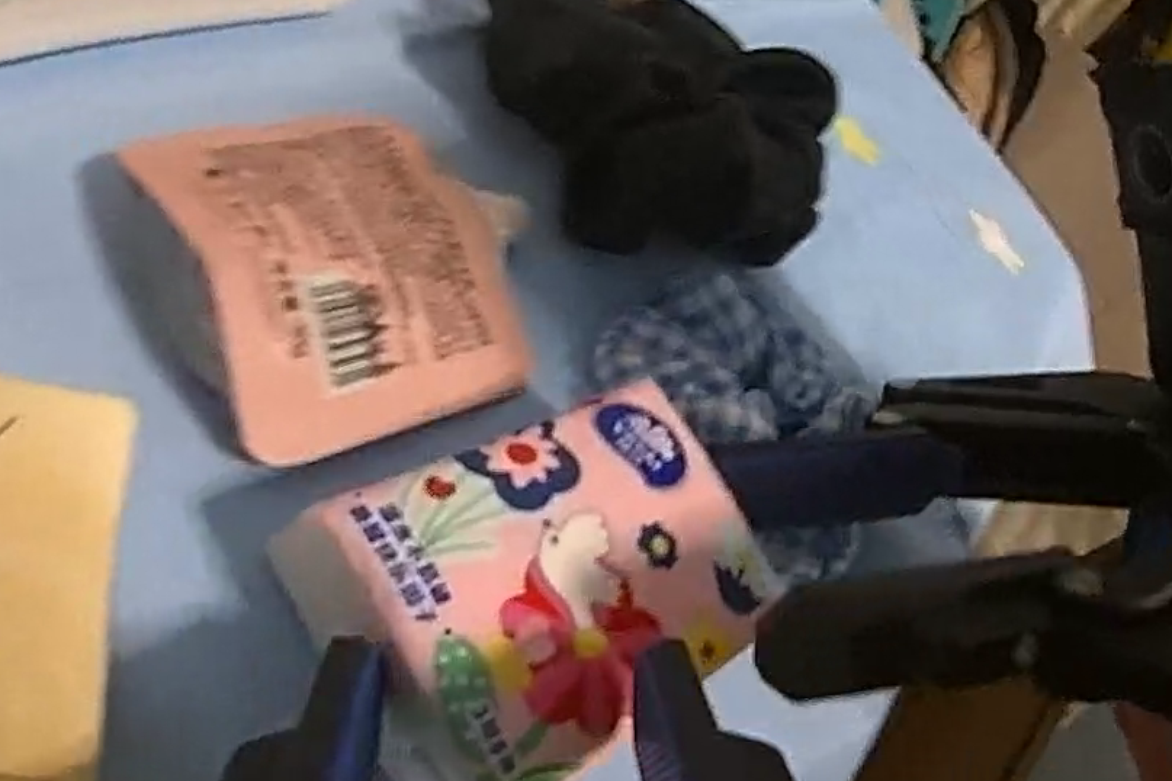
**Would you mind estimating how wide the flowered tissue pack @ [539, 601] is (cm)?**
about 5.0 cm

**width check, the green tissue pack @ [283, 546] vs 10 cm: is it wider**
This photo doesn't show any green tissue pack.

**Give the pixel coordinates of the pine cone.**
There isn't a pine cone in this view.

